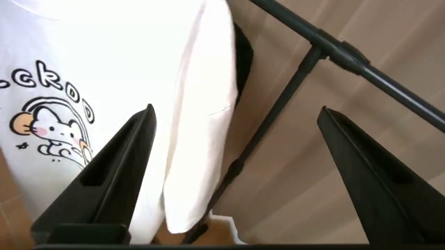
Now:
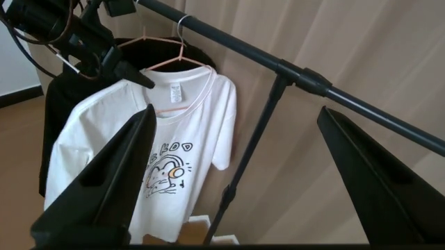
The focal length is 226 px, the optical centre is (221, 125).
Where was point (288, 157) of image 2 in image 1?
[302, 148]
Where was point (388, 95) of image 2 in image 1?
[427, 97]
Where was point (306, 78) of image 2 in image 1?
[343, 51]
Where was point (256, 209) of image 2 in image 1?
[259, 196]
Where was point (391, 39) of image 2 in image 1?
out of view
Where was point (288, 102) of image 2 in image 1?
[315, 90]
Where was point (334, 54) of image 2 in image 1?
[376, 44]
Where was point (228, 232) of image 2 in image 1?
[226, 214]
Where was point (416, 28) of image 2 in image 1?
out of view
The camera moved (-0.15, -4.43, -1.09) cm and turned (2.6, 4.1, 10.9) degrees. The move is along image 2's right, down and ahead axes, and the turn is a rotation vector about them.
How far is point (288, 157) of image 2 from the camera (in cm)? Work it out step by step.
Same point in image 1: (302, 148)
Lens distortion: small
Without the rotation = (302, 148) rotated by (-2.6, -4.1, -10.9) degrees = (288, 144)
Shift in y = 144 - 157 = -13 px
Pixels from centre = 144 - 125 = 19 px
Depth = (focal length * move down - pixels from centre * move ahead) / shift = (226 * (-4.43) - 19 * (-1.09)) / (-13) = (-1001.18 - (-20.71)) / (-13) = -980.47 / (-13) = 75.4 cm
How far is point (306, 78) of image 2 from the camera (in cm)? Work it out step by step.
Same point in image 1: (343, 51)
Lens distortion: small
Without the rotation = (343, 51) rotated by (-2.6, -4.1, -10.9) degrees = (307, 45)
Shift in y = 45 - 78 = -33 px
Pixels from centre = 45 - 125 = -80 px
Depth = (focal length * move down - pixels from centre * move ahead) / shift = (226 * (-4.43) - (-80) * (-1.09)) / (-33) = (-1001.18 - 87.2) / (-33) = -1088.38 / (-33) = 33.0 cm
